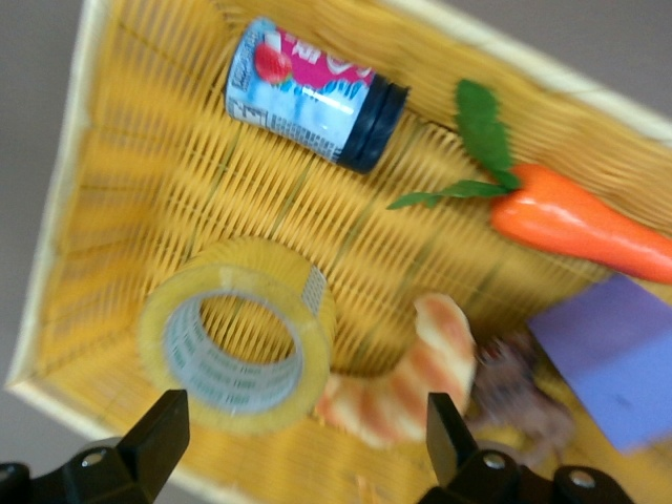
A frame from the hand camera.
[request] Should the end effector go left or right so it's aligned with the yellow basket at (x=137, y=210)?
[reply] left
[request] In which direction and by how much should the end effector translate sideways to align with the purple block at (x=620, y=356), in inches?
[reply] 5.9 in right
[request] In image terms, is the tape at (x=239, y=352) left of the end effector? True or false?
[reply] true
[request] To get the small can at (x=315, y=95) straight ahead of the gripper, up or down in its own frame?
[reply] up
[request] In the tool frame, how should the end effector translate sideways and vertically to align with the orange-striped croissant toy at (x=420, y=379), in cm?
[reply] 6.2 cm right, then 2.8 cm down
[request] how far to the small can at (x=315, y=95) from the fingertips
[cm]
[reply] 13.3 cm
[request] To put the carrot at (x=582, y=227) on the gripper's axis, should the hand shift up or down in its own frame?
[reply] up
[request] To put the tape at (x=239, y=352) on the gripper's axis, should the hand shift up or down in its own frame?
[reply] down
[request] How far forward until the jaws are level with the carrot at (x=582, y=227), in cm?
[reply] 5.4 cm
